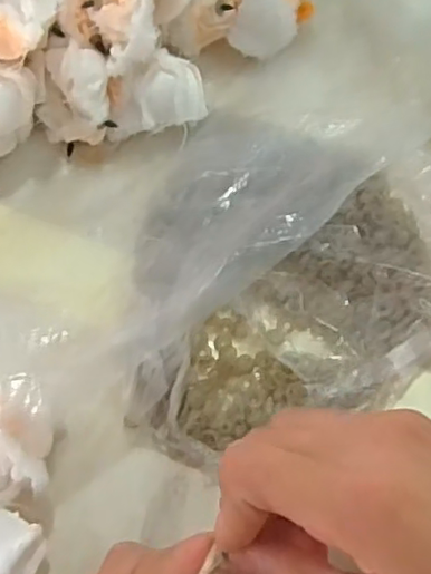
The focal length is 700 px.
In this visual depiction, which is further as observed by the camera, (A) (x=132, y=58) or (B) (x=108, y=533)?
(A) (x=132, y=58)

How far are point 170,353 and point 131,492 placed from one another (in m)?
0.066

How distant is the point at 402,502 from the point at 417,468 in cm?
1.5

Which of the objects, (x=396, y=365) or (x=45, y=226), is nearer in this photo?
(x=396, y=365)

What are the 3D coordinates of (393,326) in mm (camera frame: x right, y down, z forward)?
(83, 18, 336)

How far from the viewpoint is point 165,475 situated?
31.9cm

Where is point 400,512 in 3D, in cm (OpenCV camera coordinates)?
(5.3, 6.5, 21.1)

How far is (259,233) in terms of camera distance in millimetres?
320

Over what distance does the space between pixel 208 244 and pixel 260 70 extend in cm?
14.2

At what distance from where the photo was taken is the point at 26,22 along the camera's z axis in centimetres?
32.4

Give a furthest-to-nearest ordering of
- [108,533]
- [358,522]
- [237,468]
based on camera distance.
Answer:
[108,533], [237,468], [358,522]

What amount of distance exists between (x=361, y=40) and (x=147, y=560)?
0.311 m

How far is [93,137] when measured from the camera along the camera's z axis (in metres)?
0.382

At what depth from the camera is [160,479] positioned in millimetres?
318

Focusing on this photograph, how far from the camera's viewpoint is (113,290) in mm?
335

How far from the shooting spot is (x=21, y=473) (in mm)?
283

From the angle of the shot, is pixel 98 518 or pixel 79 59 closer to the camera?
pixel 98 518

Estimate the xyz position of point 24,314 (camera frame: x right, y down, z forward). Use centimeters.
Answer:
(-9.3, 1.4, 33.5)

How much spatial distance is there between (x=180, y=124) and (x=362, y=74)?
0.116 meters

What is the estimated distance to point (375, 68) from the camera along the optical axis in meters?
0.408

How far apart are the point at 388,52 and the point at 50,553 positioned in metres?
0.325

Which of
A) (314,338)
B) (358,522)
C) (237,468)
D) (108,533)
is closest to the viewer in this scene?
(358,522)

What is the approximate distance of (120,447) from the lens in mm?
328
